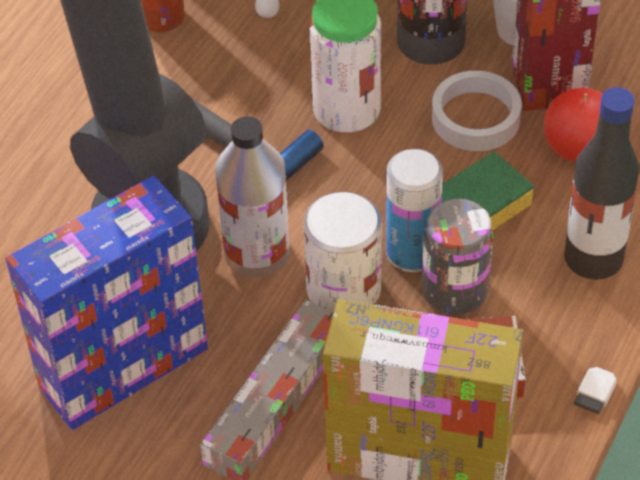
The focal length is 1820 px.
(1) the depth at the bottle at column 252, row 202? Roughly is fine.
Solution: 1.7 m
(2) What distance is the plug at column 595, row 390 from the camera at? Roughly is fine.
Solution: 1.7 m
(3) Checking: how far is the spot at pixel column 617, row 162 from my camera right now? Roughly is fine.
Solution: 1.7 m
